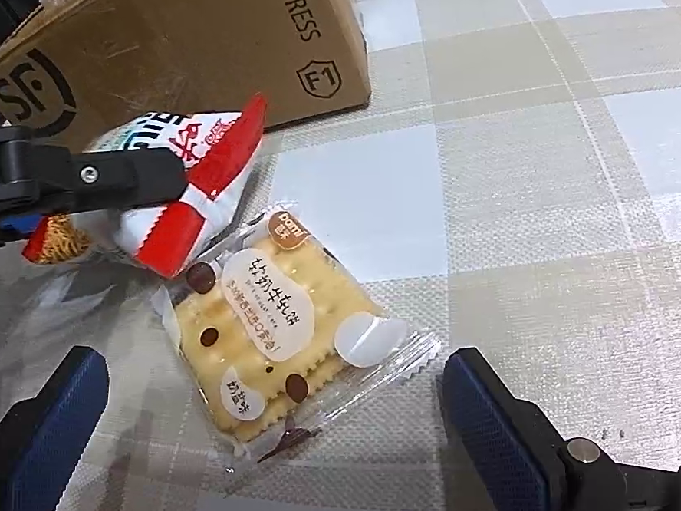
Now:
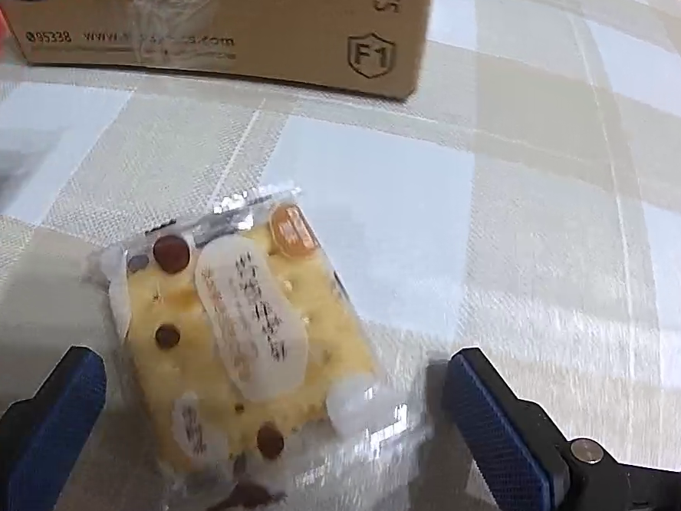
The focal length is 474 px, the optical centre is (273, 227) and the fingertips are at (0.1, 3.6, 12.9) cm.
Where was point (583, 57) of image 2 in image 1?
[520, 3]
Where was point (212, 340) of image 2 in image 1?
[242, 328]
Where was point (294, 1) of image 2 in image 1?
[244, 61]
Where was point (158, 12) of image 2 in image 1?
[151, 109]
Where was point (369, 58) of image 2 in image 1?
[320, 82]
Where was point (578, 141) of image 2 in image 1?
[529, 74]
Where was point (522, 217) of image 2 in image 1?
[490, 155]
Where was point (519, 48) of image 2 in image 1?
[461, 22]
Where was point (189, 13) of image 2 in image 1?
[173, 102]
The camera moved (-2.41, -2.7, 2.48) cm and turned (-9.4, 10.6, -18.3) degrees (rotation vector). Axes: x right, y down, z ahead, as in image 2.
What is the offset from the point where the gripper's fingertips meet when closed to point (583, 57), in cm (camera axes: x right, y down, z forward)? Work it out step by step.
In image 1: (520, 3)
Lens distortion: too large to triangulate
Estimated depth ~ 18.7 cm
Right of the camera ~ 15.4 cm
Down from the camera ~ -8.4 cm
From the fingertips = (right, down, depth) - fingertips = (15.4, -8.4, 18.7) - (0.1, 3.6, 12.9) = (15.3, -12.0, 5.8) cm
Between the fingers? no
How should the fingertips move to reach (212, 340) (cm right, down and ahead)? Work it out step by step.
In image 1: (242, 328)
Lens distortion: small
Corrected for the turn = (242, 328) rotated by (9.4, -10.6, 18.3) degrees = (136, 223)
Disparity in y = 223 - 340 = -117 px
Pixels from centre = 223 - 227 = -4 px
Depth = (focal length * move down - pixels from centre * move ahead) / disparity = (474 * (-2.7) - (-4) * 2.48) / (-117) = (-1279.8 - (-9.92)) / (-117) = -1269.88 / (-117) = 10.9 cm
Right of the camera = (x - centre x) * depth / focal length = (212 - 273) * 10.9 / 474 = -1.4 cm
Down from the camera = (y - centre y) * depth / focal length = (340 - 227) * 10.9 / 474 = 2.6 cm
From the fingertips = (right, down, depth) - fingertips = (-1.4, 2.6, 10.9) - (0.1, 3.6, 12.9) = (-1.5, -1.0, -2.0) cm
Between the fingers? maybe
